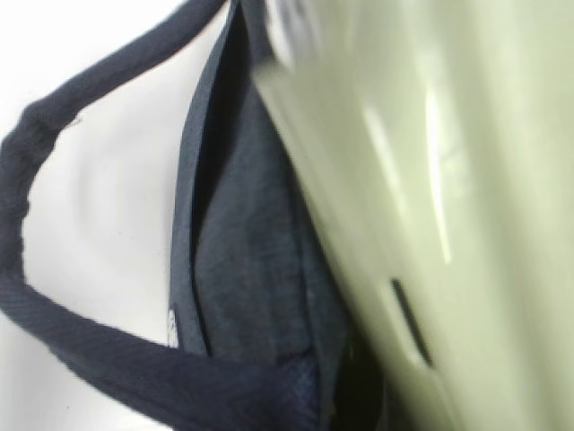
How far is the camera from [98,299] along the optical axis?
0.322 m

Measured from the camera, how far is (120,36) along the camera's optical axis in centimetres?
34.5

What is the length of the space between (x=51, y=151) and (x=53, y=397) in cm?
17.7

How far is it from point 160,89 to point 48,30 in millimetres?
98

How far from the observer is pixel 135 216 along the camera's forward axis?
0.329 metres

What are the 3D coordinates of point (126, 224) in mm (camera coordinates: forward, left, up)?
(329, 122, -15)

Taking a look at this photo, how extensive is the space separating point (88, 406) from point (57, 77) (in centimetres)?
24.2

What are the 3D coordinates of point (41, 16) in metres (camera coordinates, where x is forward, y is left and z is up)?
(0.345, 0.193, 0.145)

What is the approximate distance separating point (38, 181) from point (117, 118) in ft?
0.244

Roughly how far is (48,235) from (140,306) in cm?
8.5

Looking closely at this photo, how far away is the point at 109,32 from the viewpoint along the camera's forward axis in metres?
0.344

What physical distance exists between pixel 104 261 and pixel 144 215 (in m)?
0.044

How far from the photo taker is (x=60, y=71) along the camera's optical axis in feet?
1.111

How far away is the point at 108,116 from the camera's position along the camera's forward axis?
336 mm

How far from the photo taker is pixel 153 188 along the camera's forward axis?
1.092 feet

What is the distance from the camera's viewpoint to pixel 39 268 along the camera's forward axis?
1.060ft

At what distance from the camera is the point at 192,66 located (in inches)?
13.49

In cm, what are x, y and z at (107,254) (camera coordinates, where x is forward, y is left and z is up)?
(32.6, 13.4, -3.7)
